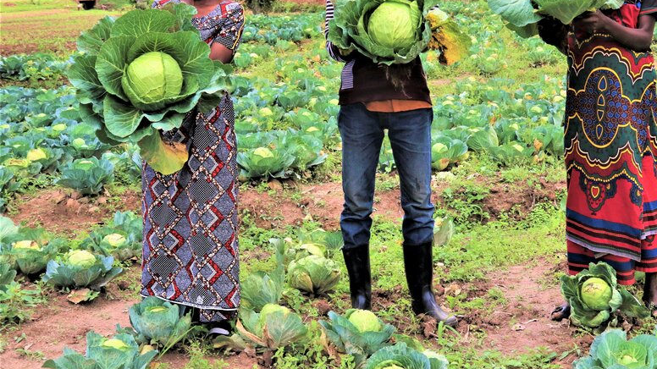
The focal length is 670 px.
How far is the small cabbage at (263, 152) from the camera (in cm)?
550.0
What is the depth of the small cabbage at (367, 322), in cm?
293.4
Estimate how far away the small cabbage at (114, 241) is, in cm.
411.3
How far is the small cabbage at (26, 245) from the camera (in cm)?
395.7
